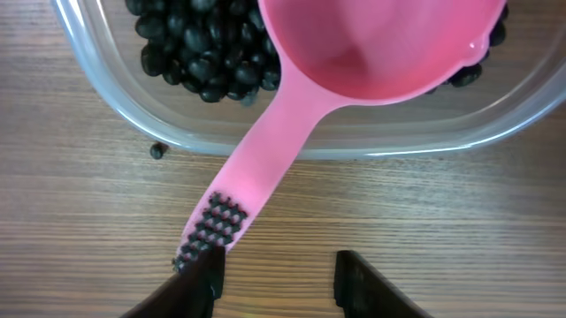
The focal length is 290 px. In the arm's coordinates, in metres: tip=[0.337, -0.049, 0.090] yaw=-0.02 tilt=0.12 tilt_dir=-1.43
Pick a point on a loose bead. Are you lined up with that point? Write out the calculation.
Loose bead: pixel (157, 151)
Going straight down, the gripper lands at: (278, 130)
Offset right in the picture ≈ -0.079 m
Offset up in the picture ≈ -0.015 m
Picture right, in the arm's axes = (cos(yaw), sin(yaw)) = (cos(-0.02), sin(-0.02)) = (1.000, -0.020)
Picture up, in the arm's axes = (-sin(yaw), cos(yaw)) = (0.020, 1.000)
Move = offset right * picture right + offset up * picture up = -0.079 * (1.000, -0.020) + (-0.015) * (0.020, 1.000) = (-0.079, -0.013) m
Goal = tip + move = (0.337, -0.049) + (-0.079, -0.013) = (0.258, -0.062) m
Distance to move = sqrt((-0.079)^2 + (-0.013)^2) = 0.080 m
Lined up (within 0.02 m)? 0.080 >= 0.02, so no
